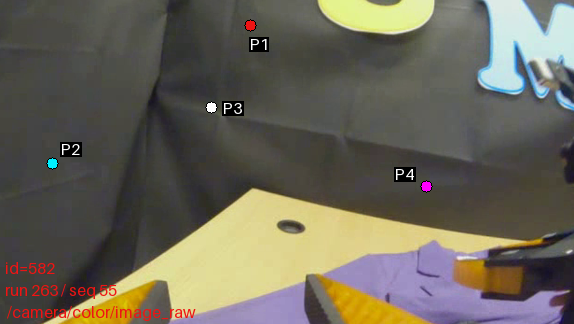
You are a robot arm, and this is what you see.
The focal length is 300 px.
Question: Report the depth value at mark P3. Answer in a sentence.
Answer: From the lens, mark P3 is about 773mm away.

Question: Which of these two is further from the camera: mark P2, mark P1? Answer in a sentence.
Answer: From the camera's viewpoint, the farther of mark P2 and mark P1 is mark P1.

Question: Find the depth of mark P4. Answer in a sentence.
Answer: Mark P4 has a depth from the camera of 667mm.

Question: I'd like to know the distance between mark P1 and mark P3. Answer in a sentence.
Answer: Mark P1 and mark P3 sit about 271mm from each other.

